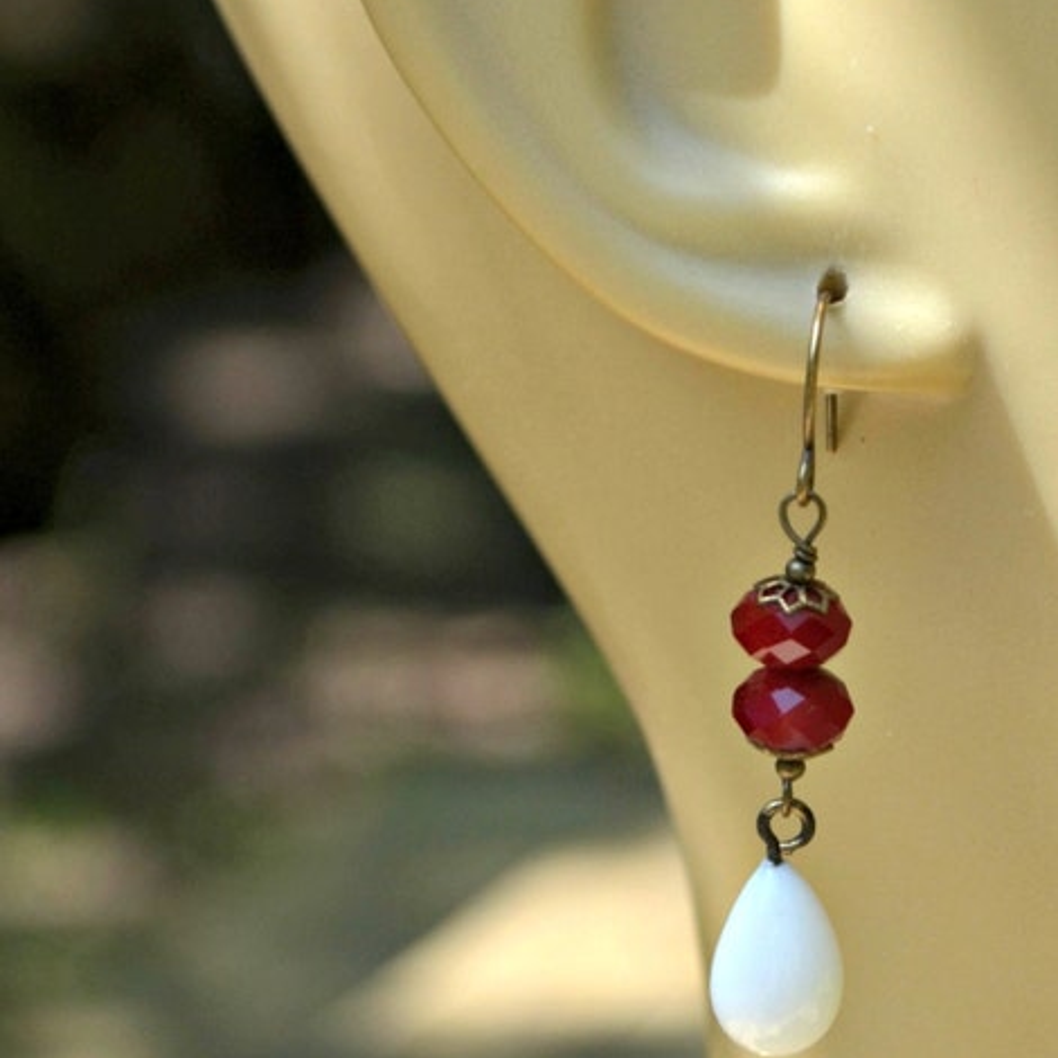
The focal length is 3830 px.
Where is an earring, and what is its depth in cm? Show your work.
Pixel: (793, 728)
Edge pixels: (773, 1054), (829, 269)
Apparent span = sqrt((829 - 773)^2 + (1054 - 269)^2) = 787 px
Actual span: about 5.2 cm
Depth = focal length * actual span / apparent span = 3830 * 5.2 / 787 = 25.3 cm
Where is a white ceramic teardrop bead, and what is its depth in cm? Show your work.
Pixel: (777, 964)
Edge pixels: (775, 1054), (784, 861)
Apparent span = sqrt((784 - 775)^2 + (1054 - 861)^2) = 193 px
Actual span: about 1.3 cm
Depth = focal length * actual span / apparent span = 3830 * 1.3 / 193 = 25.8 cm
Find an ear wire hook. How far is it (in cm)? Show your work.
Pixel: (811, 392)
Edge pixels: (804, 505), (831, 269)
Apparent span = sqrt((831 - 804)^2 + (505 - 269)^2) = 238 px
Actual span: about 1.6 cm
Depth = focal length * actual span / apparent span = 3830 * 1.6 / 238 = 25.7 cm
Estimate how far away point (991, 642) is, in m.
0.263
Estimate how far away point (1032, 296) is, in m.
0.253
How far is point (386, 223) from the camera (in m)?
0.279
